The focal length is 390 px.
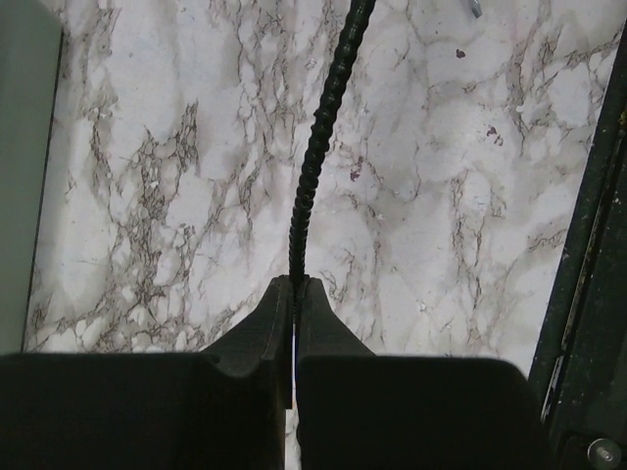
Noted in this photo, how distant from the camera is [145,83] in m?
0.378

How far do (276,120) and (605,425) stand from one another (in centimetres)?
42.8

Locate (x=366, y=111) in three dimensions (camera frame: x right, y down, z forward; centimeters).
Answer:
(4.8, -12.3, 36.7)

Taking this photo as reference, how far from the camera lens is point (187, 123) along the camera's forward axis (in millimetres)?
376

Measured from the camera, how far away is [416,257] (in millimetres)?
368

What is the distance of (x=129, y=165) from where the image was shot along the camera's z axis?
38.0 centimetres

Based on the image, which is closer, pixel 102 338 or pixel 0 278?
pixel 0 278

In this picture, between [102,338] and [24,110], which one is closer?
[24,110]

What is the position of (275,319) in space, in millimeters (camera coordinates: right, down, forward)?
(-11, 21, 100)

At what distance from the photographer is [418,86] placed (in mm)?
364

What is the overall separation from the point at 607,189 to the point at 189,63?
42.1 centimetres

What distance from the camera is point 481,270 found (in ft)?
1.198

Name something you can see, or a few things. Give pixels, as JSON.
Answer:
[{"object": "black cable", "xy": [323, 137]}]

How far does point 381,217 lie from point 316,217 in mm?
62

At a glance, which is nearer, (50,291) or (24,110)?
(24,110)

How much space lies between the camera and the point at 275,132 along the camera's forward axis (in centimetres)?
37.2

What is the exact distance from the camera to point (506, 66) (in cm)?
35.9

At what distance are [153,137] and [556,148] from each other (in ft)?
1.278
